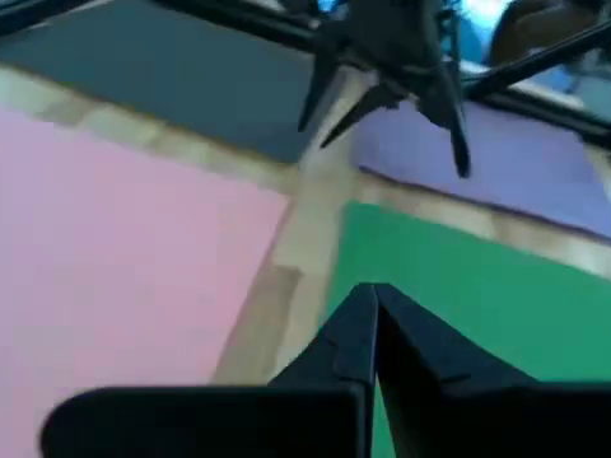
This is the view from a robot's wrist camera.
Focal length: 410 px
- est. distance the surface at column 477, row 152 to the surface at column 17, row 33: 49cm
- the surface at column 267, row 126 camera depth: 40cm
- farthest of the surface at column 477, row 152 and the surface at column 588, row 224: The surface at column 477, row 152
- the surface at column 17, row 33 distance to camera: 43cm
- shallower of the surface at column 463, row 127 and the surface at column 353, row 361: The surface at column 353, row 361
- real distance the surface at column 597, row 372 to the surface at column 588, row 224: 18cm
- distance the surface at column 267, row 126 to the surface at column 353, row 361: 36cm
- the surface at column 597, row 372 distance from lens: 27cm
